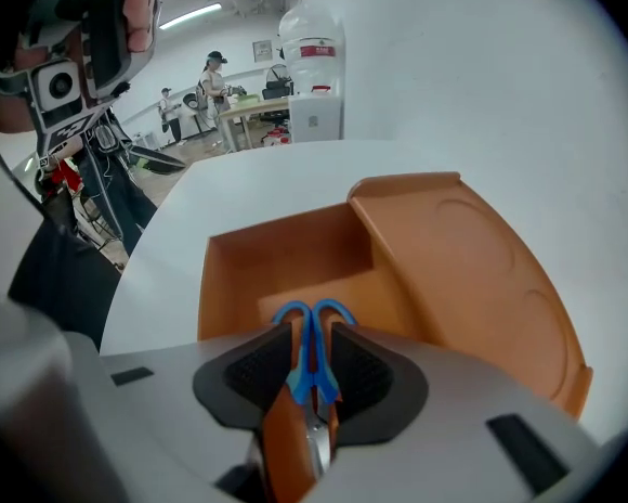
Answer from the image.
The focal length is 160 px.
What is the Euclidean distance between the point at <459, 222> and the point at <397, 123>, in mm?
479
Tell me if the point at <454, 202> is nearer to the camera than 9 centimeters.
No
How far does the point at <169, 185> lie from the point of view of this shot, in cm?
179.1
